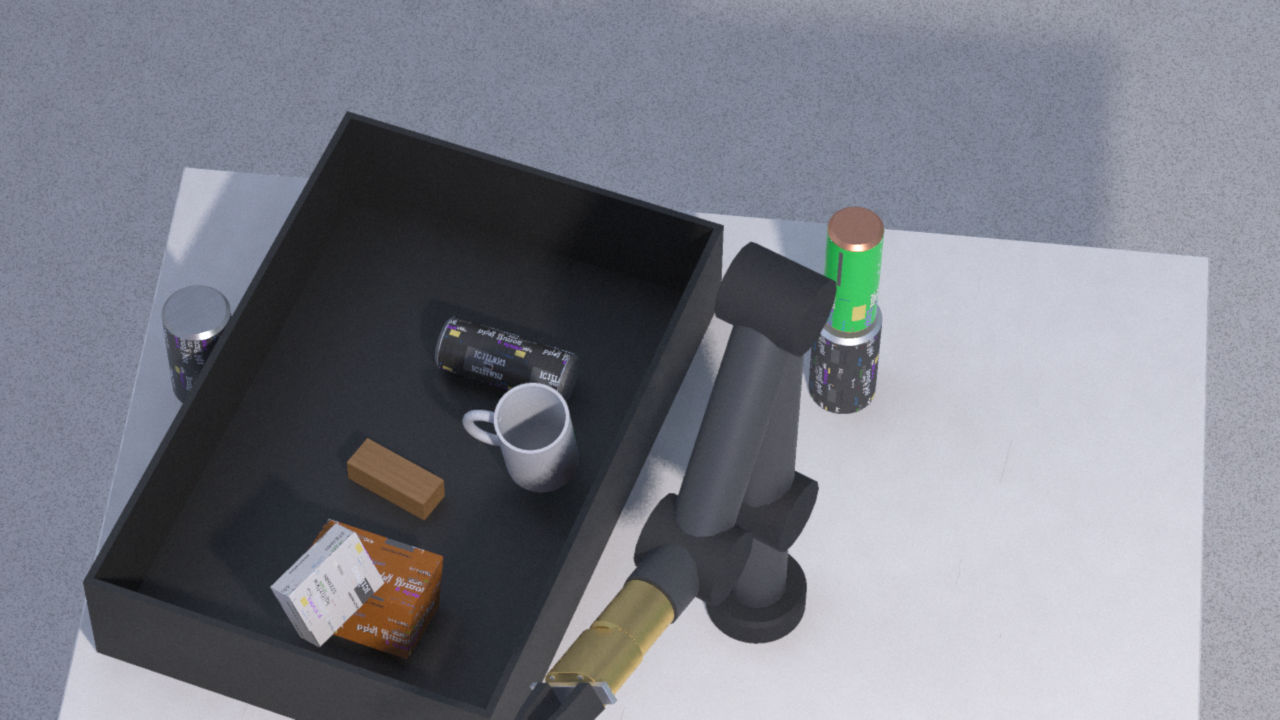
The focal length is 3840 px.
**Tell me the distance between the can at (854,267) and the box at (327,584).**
0.57 metres.

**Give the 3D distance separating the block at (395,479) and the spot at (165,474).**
0.22 metres.

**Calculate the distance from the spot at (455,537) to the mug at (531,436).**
0.12 metres.

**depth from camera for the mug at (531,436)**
3.68 metres.

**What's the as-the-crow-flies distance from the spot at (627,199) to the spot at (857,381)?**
0.29 metres.

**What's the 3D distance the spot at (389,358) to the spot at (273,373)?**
0.11 metres.

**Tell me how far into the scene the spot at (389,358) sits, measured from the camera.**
3.78 metres.

